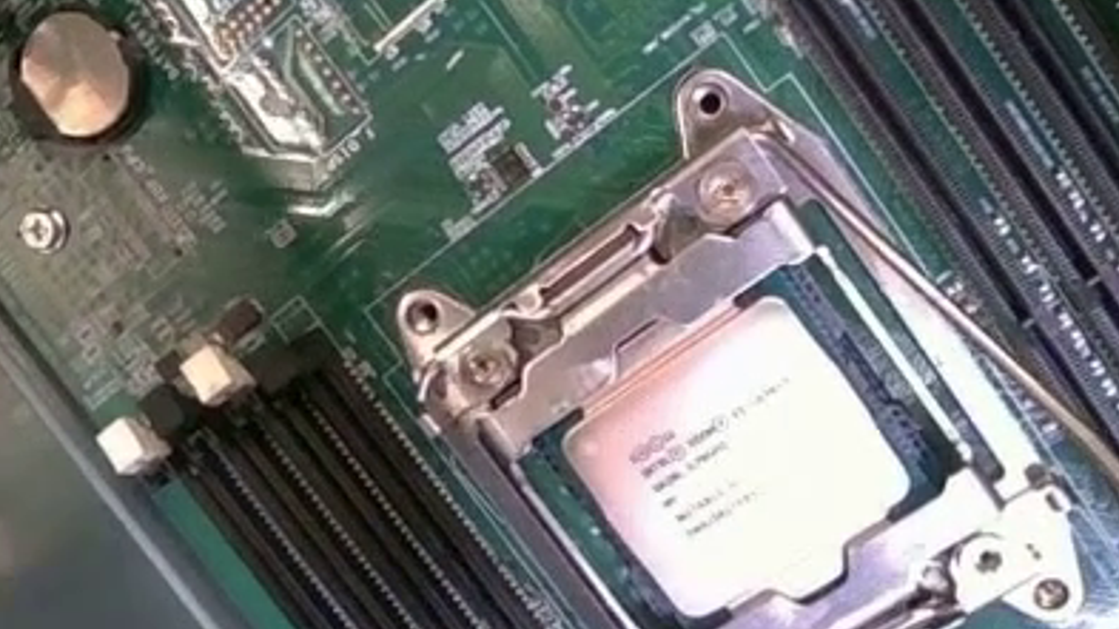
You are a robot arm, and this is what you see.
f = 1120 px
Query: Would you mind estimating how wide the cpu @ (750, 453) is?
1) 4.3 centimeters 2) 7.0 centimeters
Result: 1
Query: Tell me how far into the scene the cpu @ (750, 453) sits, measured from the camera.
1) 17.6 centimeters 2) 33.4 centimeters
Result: 1
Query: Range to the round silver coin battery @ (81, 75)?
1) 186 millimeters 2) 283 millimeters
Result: 1
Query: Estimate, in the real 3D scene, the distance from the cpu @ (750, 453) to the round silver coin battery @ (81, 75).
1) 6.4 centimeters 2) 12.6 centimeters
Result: 2
